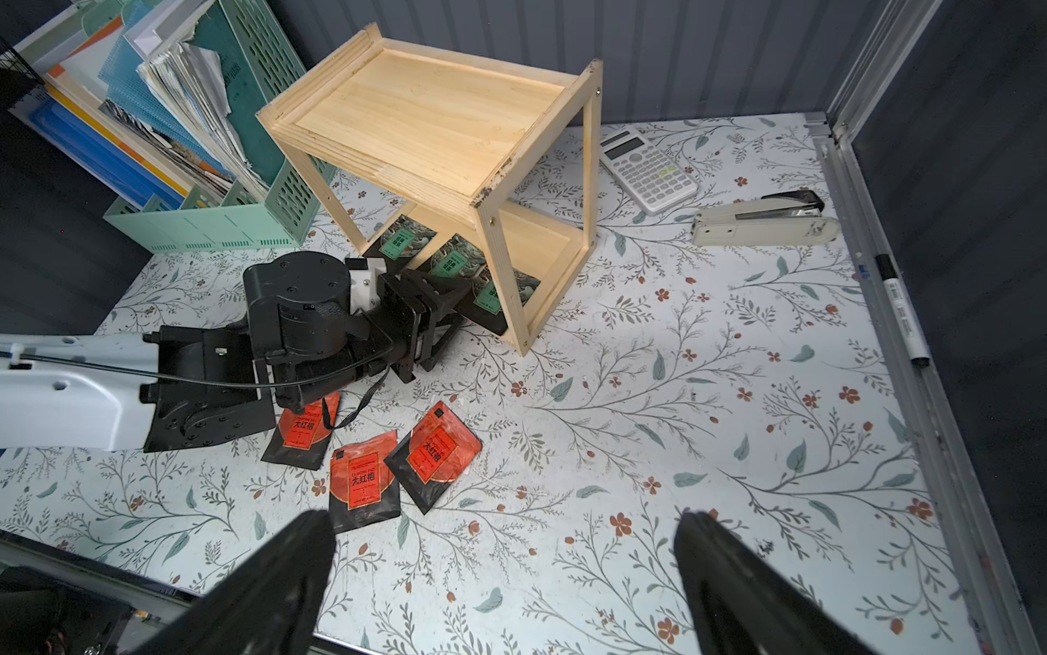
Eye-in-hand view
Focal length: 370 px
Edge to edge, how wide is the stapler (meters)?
0.058 m

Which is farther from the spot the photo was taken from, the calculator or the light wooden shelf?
the calculator

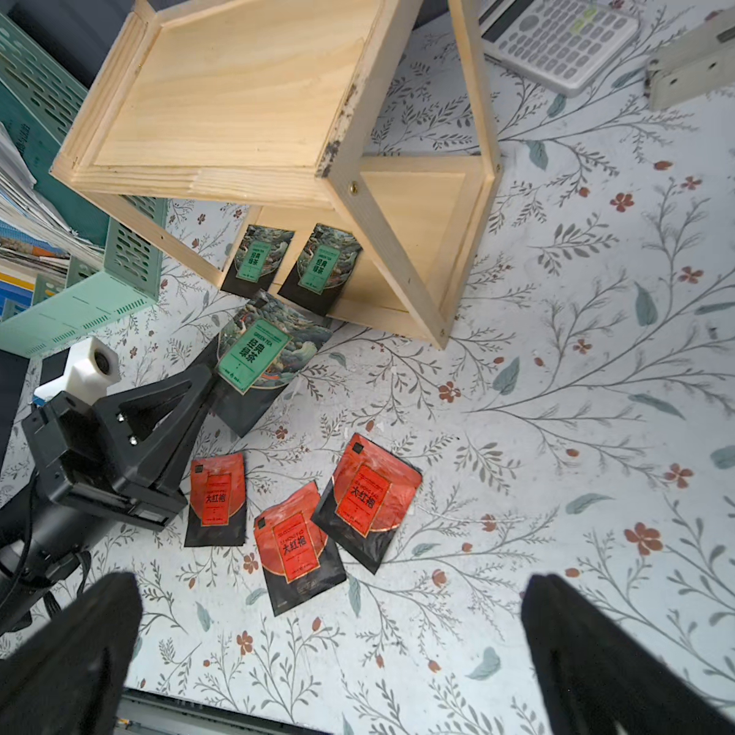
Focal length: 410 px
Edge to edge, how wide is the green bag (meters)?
0.086 m

